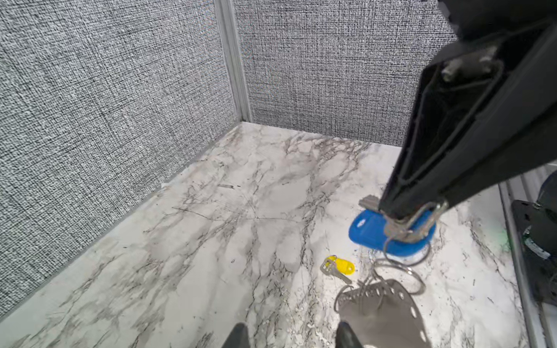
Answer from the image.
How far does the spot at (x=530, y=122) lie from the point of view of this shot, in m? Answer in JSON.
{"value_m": 0.09}
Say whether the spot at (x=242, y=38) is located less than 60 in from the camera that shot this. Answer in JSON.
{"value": true}
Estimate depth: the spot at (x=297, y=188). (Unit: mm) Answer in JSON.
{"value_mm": 574}
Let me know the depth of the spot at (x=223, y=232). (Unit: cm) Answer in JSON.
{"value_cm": 50}
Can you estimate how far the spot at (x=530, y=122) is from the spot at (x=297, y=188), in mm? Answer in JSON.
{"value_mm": 490}
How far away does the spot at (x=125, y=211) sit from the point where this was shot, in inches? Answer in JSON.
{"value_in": 23}
